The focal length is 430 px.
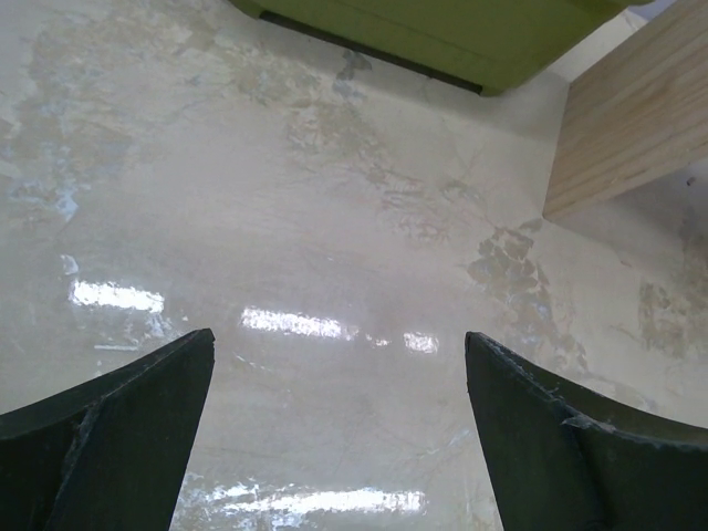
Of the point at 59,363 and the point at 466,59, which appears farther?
the point at 466,59

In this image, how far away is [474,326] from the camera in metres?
0.394

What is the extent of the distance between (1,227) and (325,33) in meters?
0.308

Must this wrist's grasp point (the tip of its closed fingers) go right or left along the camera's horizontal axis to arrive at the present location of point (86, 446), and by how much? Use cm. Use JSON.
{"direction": "left", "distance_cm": 4.1}

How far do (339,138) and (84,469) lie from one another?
13.73 inches

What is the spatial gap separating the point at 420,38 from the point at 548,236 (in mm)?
234

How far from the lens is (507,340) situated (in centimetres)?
40.4

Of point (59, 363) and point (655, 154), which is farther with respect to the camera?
point (655, 154)

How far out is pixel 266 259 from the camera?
0.339 m

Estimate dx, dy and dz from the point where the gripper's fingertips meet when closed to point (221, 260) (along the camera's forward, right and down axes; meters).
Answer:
(0.178, -0.097, -0.031)

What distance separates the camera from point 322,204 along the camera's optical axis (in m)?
0.368

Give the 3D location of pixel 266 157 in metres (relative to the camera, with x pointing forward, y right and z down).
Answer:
(0.359, -0.079, -0.093)

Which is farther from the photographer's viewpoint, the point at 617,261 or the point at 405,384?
the point at 617,261

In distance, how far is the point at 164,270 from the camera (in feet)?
1.019

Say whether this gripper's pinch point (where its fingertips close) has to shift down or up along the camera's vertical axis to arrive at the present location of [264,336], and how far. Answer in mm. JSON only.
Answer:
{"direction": "down", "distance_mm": 27}

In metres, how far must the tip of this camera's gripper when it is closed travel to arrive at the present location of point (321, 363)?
0.196

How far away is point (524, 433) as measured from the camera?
0.321 feet

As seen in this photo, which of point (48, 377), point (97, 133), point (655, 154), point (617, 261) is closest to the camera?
point (48, 377)

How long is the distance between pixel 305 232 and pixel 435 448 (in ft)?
0.680

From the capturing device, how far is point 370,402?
343 millimetres

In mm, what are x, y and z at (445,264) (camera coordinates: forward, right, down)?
(398, 77, -4)

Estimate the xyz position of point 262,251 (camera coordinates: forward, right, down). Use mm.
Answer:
(340, -77, -14)

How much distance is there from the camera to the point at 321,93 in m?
0.393

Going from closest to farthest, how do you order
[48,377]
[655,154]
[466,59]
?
[48,377] < [655,154] < [466,59]

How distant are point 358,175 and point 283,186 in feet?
0.230

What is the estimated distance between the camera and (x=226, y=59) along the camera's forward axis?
366 mm

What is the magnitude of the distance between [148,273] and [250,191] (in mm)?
99
